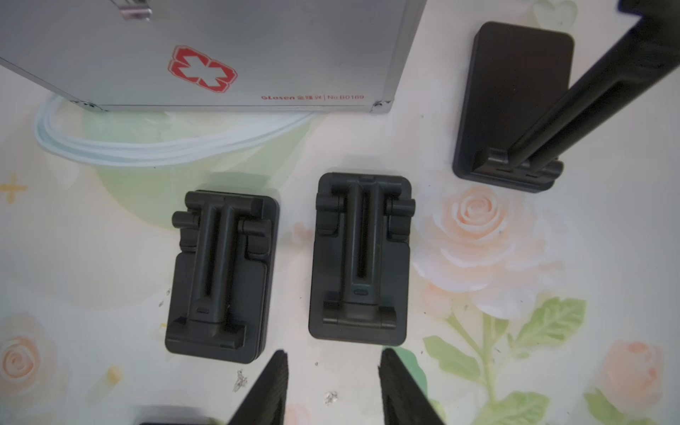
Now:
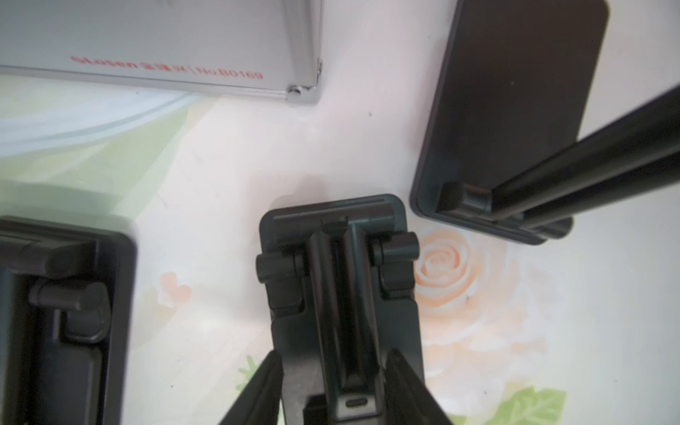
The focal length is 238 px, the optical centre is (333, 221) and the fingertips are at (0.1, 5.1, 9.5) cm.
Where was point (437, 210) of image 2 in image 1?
[472, 170]
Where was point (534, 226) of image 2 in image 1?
[536, 170]
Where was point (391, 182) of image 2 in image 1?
[437, 158]
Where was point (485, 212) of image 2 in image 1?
[504, 164]
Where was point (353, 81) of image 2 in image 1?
[410, 98]
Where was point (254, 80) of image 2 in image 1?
[358, 100]
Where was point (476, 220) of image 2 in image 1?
[498, 173]
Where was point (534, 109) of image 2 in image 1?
[532, 102]
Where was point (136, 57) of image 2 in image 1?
[295, 92]
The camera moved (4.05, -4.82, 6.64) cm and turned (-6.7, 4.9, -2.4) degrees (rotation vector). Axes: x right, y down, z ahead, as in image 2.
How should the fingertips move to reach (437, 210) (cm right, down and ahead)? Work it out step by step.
Match in image 1: (472, 170)
Lens distortion: small
Corrected for the turn = (472, 170) rotated by (6.7, -4.9, 2.4) degrees = (452, 149)
Shift in y = 149 - 210 = -61 px
Pixels from centre = 149 - 221 = -72 px
Depth = (focal length * move down - pixels from centre * move ahead) / shift = (238 * (-4.82) - (-72) * 6.64) / (-61) = (-1147.16 - (-478.08)) / (-61) = -669.08 / (-61) = 11.0 cm
Right of the camera = (x - centre x) * depth / focal length = (437 - 333) * 11.0 / 238 = 4.8 cm
Down from the camera = (y - centre y) * depth / focal length = (210 - 221) * 11.0 / 238 = -0.5 cm
From the fingertips = (right, down, depth) - fingertips = (4.8, -0.5, 11.0) - (0.1, 5.1, 9.5) = (4.7, -5.6, 1.5) cm
Between the fingers? no
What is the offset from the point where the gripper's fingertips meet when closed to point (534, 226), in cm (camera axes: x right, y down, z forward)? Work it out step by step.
Match in image 1: (536, 170)
Lens distortion: small
Corrected for the turn = (536, 170) rotated by (6.7, -4.9, 2.4) degrees = (511, 152)
Shift in y = 152 - 226 = -74 px
Pixels from centre = 152 - 221 = -69 px
Depth = (focal length * move down - pixels from centre * move ahead) / shift = (238 * (-4.82) - (-69) * 6.64) / (-74) = (-1147.16 - (-458.16)) / (-74) = -689 / (-74) = 9.3 cm
Right of the camera = (x - centre x) * depth / focal length = (534 - 333) * 9.3 / 238 = 7.9 cm
Down from the camera = (y - centre y) * depth / focal length = (226 - 221) * 9.3 / 238 = 0.2 cm
From the fingertips = (right, down, depth) - fingertips = (7.9, 0.2, 9.3) - (0.1, 5.1, 9.5) = (7.8, -4.9, -0.2) cm
Between the fingers? no
